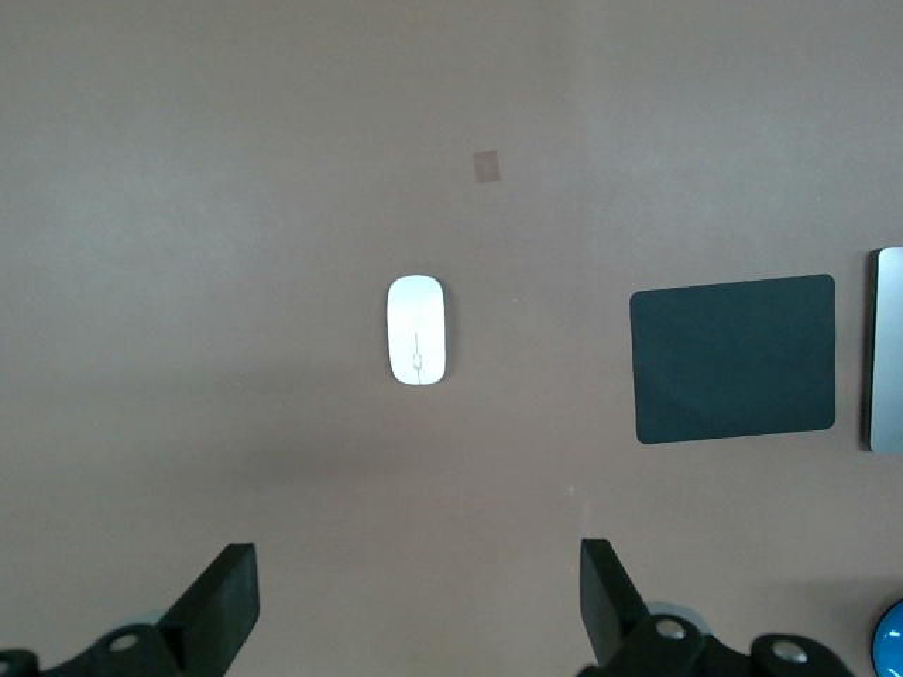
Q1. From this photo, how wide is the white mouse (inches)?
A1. Around 2.3 in

